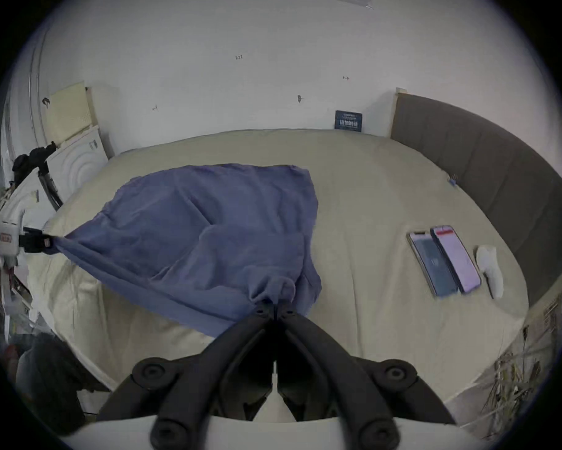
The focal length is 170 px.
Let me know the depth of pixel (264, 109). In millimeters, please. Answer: ~899 mm.
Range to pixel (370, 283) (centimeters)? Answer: ~23 cm.
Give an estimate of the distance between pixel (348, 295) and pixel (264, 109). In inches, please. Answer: ~42 in.
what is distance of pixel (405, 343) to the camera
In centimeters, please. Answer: ~16 cm.
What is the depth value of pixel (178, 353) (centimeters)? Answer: ~15 cm.
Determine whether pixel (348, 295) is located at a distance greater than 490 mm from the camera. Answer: No.
